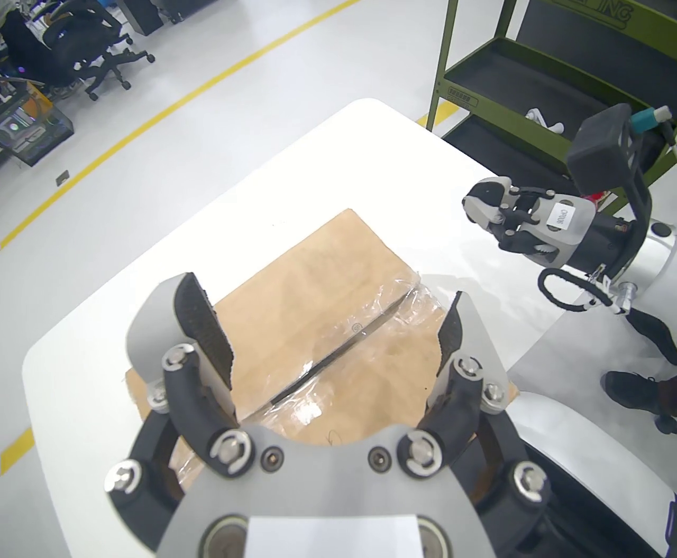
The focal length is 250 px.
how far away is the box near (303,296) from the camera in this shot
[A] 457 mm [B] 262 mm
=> [B] 262 mm
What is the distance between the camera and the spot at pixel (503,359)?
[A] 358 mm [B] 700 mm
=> [A] 358 mm
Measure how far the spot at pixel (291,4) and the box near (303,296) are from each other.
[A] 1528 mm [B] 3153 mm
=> [B] 3153 mm
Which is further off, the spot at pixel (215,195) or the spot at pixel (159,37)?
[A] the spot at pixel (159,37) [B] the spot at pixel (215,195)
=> [A] the spot at pixel (159,37)
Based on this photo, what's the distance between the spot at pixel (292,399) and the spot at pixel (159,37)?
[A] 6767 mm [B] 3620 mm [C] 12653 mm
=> [B] 3620 mm
